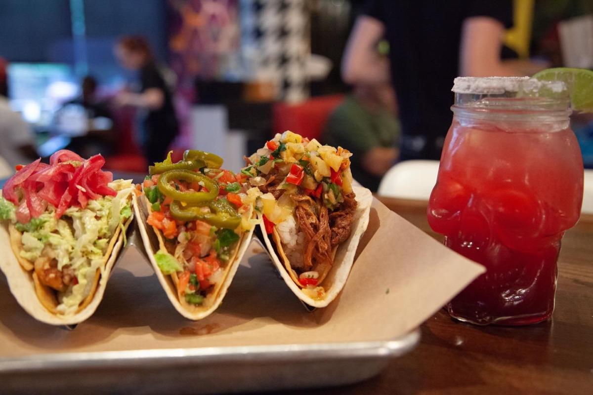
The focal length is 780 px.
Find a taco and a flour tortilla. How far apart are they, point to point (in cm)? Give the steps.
Taco: pixel (308, 213), depth ≈ 42.0 cm
Flour tortilla: pixel (172, 279), depth ≈ 37.9 cm
Offset across the image ≈ 7.4 cm
Depth offset = 42.0 - 37.9 = 4.1 cm
Straight-line distance = sqrt(offset across the image^2 + depth offset^2) = sqrt(7.4^2 + 4.1^2) = 8.5 cm
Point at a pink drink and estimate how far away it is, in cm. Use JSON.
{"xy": [507, 206], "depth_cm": 36.9}
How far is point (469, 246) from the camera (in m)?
0.38
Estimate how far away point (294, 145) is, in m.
0.42
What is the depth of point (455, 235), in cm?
38.9
